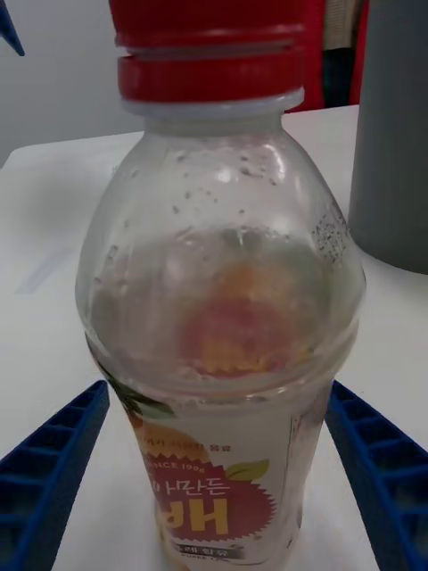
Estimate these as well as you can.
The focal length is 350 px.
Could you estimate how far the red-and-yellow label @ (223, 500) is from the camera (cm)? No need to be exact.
Estimated at 10 centimetres.
